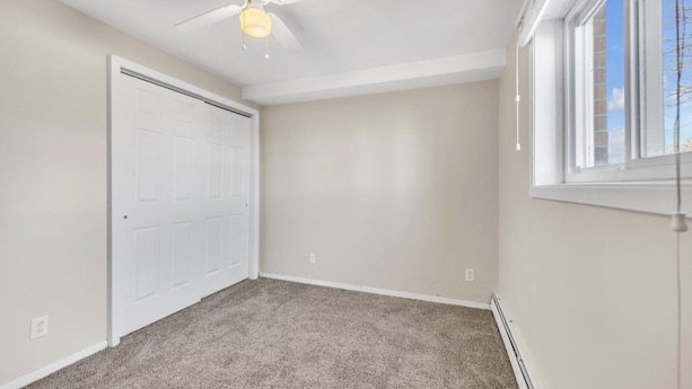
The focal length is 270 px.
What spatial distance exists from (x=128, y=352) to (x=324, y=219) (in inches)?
76.5

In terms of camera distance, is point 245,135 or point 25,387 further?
point 245,135

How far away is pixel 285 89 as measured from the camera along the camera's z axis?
2.93m

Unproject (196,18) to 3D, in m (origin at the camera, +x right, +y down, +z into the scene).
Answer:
(-0.85, -1.00, 1.52)

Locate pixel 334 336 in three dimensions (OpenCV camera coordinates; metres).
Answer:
(-0.09, 1.09, 2.04)

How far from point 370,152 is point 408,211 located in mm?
748

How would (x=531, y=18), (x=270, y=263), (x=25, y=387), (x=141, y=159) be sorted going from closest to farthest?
(x=531, y=18)
(x=25, y=387)
(x=141, y=159)
(x=270, y=263)

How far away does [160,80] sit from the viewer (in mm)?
2270

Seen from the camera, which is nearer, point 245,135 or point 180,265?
point 180,265

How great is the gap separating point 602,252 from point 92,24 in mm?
3045

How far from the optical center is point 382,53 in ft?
7.54

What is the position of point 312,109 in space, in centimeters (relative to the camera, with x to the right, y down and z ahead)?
(-40, -100, 313)

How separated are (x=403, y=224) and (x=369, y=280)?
72 centimetres

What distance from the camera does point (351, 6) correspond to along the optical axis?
5.55ft

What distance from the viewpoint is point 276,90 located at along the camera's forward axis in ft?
9.76

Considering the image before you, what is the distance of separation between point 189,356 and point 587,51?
284 centimetres

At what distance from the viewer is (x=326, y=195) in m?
3.09

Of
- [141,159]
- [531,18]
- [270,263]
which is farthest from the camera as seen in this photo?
[270,263]

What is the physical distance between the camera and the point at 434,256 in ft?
8.80

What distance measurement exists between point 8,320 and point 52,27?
1736 millimetres

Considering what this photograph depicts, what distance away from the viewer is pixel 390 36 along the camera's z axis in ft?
6.70

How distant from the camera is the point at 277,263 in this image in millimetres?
3322

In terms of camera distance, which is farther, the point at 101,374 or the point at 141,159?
the point at 141,159
